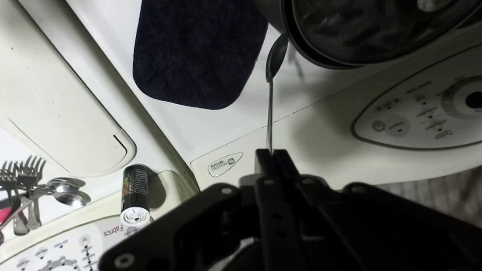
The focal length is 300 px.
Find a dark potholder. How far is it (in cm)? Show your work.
Position in the image: (204, 24)
Edges: (137, 32), (259, 52)
Apparent span = sqrt((259 - 137)**2 + (52 - 32)**2) = 124 px
True span ~ 15.6 cm
Depth = focal length * true span / apparent span = 300 * 15.6 / 124 = 37.7 cm
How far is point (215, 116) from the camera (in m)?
0.465
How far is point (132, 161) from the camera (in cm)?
48.4
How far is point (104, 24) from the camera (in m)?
0.344
